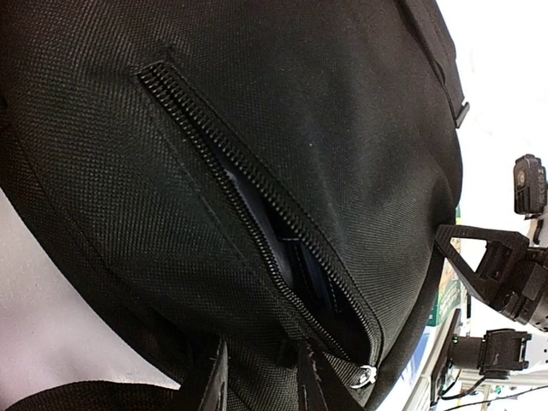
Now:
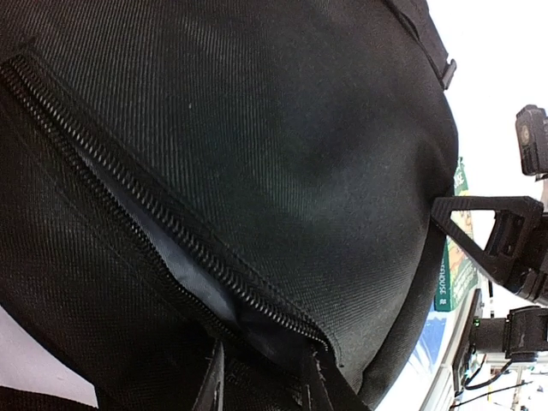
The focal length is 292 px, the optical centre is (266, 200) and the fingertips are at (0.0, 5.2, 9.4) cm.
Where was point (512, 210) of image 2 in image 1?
[503, 242]
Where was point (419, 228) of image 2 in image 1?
[427, 249]
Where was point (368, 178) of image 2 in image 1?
[400, 207]
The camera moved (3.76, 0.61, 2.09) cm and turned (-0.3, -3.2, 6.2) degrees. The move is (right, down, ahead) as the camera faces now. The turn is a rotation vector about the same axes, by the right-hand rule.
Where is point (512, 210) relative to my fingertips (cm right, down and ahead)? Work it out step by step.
In image 1: (503, 242)
Lens distortion: too large to triangulate
Estimated depth ≈ 15.8 cm
Right of the camera ≈ 17.7 cm
Down from the camera ≈ 0.7 cm
Offset = (right, down, depth) - fingertips = (17.7, 0.7, 15.8) - (0.0, 5.2, 9.4) = (17.7, -4.5, 6.4) cm
Between the fingers? no
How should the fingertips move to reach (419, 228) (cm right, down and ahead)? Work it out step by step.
In image 1: (427, 249)
Lens distortion: too large to triangulate
Estimated depth ≈ 16.0 cm
Right of the camera ≈ 9.2 cm
Down from the camera ≈ 1.7 cm
Offset = (right, down, depth) - fingertips = (9.2, 1.7, 16.0) - (0.0, 5.2, 9.4) = (9.2, -3.5, 6.6) cm
Between the fingers? no
